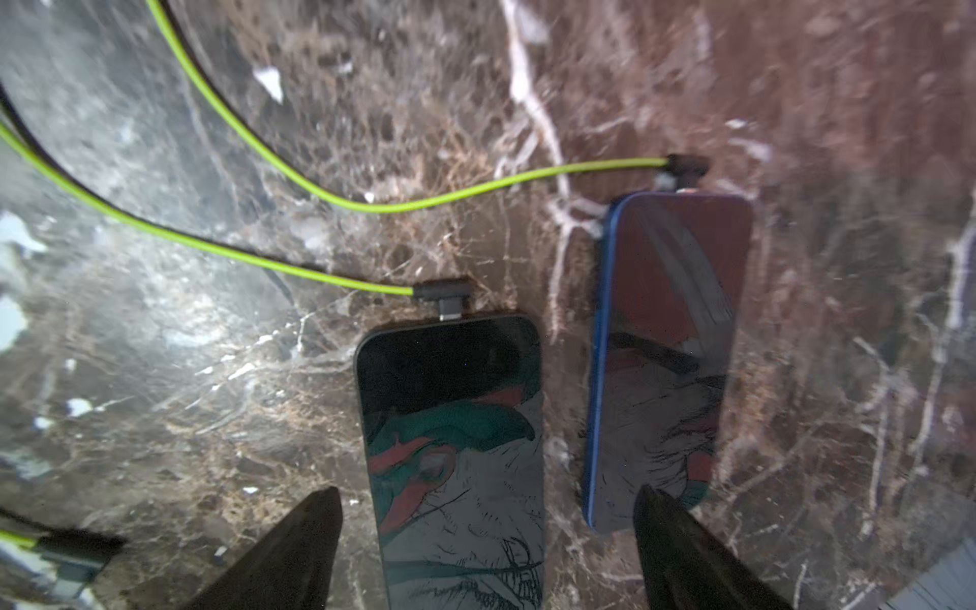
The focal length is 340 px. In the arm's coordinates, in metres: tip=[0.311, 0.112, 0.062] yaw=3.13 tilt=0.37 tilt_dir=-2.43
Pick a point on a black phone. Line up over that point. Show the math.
Black phone: pixel (454, 422)
Where the gripper would land: (454, 424)
Error right in the image ≈ 0.000 m
Error up in the image ≈ 0.001 m
Image right, in the arm's axes = (cos(yaw), sin(yaw)) = (cos(3.13), sin(3.13)) = (-1.000, 0.012)
Image up, in the arm's axes = (-sin(yaw), cos(yaw)) = (-0.012, -1.000)
Move = error right × image right + error up × image up = 0.000 × (-1.000, 0.012) + 0.001 × (-0.012, -1.000) = (0.000, -0.001) m
Target = tip + move = (0.311, 0.112) + (0.000, -0.001) = (0.311, 0.111) m
Length of the move = √(0.000² + (-0.001)²) = 0.001 m
Lined up already (within 0.02 m)? 0.001 < 0.02, so yes
